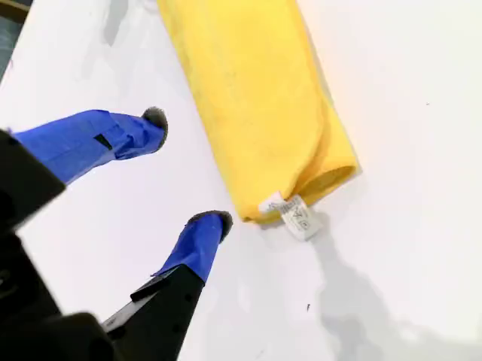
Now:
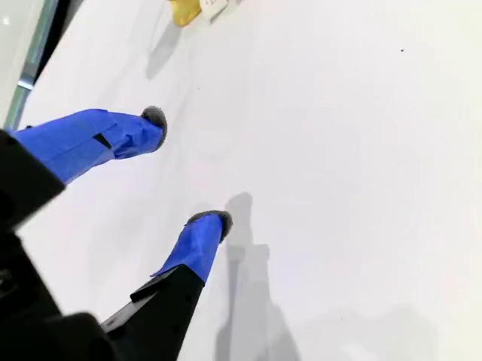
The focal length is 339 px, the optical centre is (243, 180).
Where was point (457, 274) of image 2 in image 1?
out of view
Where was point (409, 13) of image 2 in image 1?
[407, 70]
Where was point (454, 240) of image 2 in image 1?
out of view
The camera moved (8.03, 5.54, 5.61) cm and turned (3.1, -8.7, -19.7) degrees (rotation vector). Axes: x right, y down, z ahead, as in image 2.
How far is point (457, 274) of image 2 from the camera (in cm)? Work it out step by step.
Same point in image 1: out of view, so can't triangulate
Depth by eye ≈ 11.1 cm
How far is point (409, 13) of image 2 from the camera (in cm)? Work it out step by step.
Same point in image 1: (407, 70)
Lens distortion: small
Corrected for the turn = (407, 70) rotated by (-3.1, 8.7, 19.7) degrees = (501, 156)
Disparity in y = 156 - 13 = 143 px
Pixels from centre = 156 - 180 = -24 px
Depth = (focal length * move down - pixels from centre * move ahead) / disparity = (339 * 5.54 - (-24) * 5.61) / 143 = (1878.06 - (-134.64)) / 143 = 2012.7 / 143 = 14.1 cm
